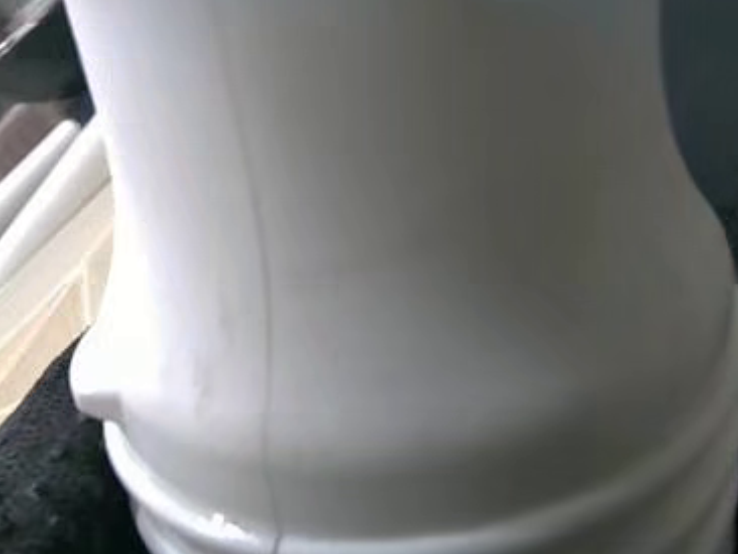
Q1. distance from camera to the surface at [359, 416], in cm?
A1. about 5.4 centimetres

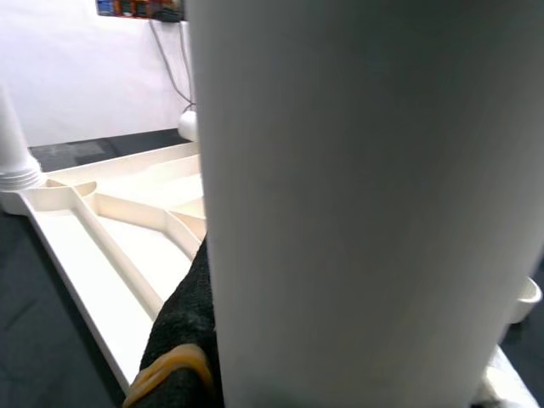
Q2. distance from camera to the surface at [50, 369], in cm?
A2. about 21.3 centimetres

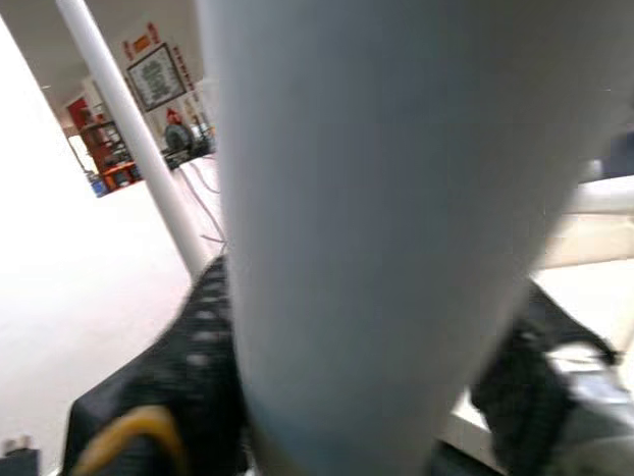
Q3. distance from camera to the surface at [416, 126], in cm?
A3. about 4.1 centimetres

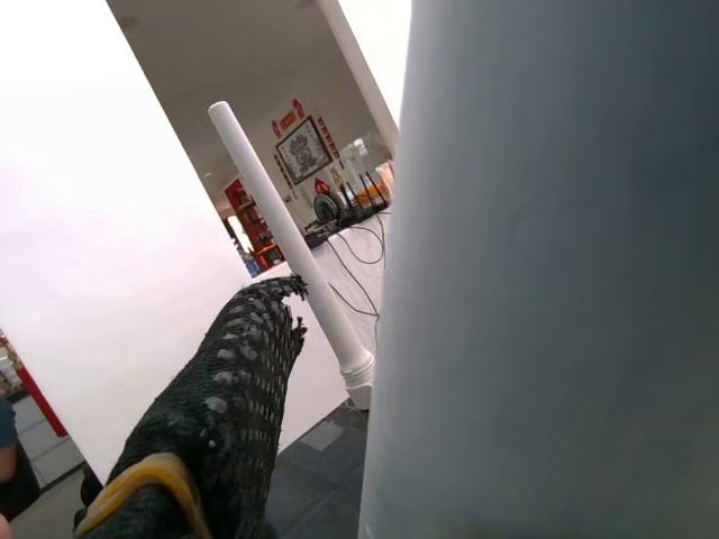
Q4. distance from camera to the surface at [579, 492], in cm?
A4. about 4.0 centimetres

